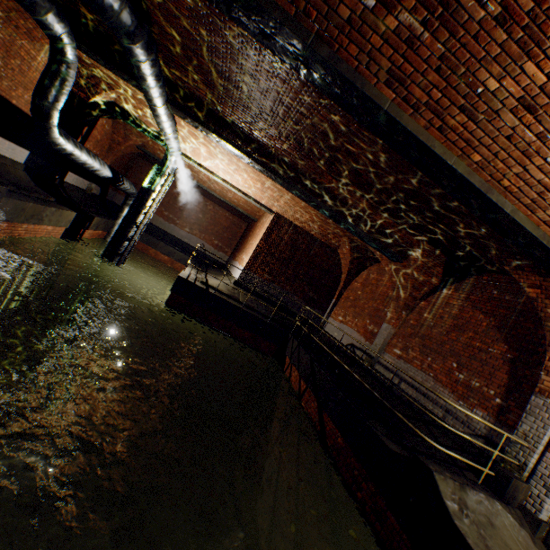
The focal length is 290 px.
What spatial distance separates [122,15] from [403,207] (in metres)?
6.77

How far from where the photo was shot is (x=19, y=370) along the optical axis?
931cm

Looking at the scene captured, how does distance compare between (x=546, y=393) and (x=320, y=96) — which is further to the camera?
(x=546, y=393)

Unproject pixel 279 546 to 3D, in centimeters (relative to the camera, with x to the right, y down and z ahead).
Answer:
(9, 622, 660)

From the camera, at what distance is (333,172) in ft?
24.0

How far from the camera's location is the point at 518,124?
11.0 ft

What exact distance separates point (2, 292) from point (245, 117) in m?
9.99

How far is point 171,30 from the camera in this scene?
5.46m

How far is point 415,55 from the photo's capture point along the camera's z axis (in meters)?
3.18

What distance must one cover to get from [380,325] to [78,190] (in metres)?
16.5

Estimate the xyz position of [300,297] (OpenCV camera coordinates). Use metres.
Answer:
(1.28, 1.14, 14.36)

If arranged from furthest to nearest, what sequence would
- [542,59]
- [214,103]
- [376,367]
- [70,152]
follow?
[376,367]
[70,152]
[214,103]
[542,59]

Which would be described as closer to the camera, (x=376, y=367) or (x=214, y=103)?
(x=214, y=103)

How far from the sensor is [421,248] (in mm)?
8573

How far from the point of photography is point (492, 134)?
358 cm

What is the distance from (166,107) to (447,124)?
23.8 ft

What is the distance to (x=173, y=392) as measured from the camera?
11.2 m

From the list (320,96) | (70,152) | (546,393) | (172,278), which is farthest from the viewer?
(172,278)

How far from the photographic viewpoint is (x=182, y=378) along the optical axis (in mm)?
11260

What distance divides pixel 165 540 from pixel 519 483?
7.62m

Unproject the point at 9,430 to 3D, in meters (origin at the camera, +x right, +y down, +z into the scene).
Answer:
(-6.93, 4.05, 7.50)

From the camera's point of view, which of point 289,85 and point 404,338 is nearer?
point 289,85

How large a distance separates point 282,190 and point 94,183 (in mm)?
12069
